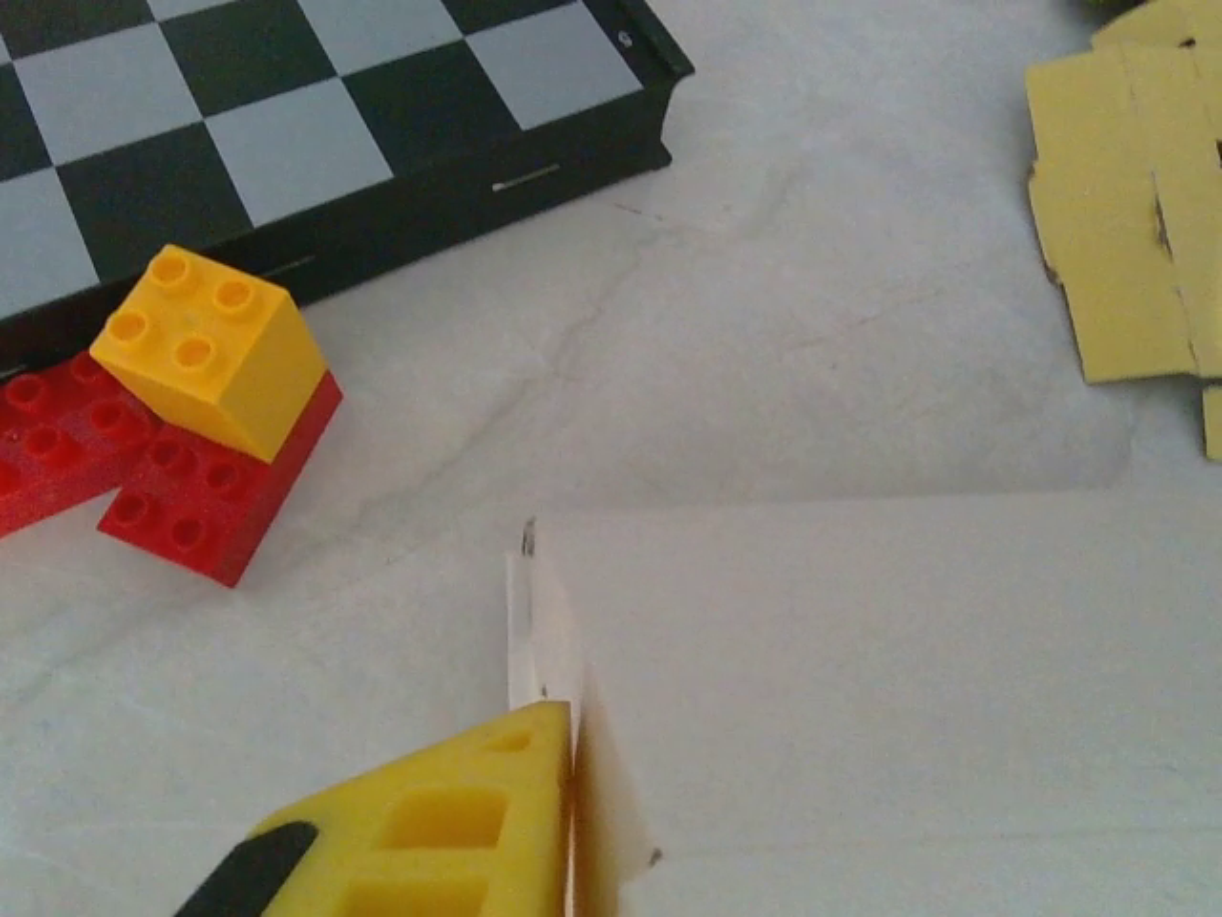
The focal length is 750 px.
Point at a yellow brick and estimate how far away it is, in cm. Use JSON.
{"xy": [210, 342], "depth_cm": 16.1}
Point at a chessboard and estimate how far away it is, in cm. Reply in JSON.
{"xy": [316, 144], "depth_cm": 20.7}
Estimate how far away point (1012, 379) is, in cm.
24.9
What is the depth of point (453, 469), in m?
0.221
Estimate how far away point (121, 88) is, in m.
0.208
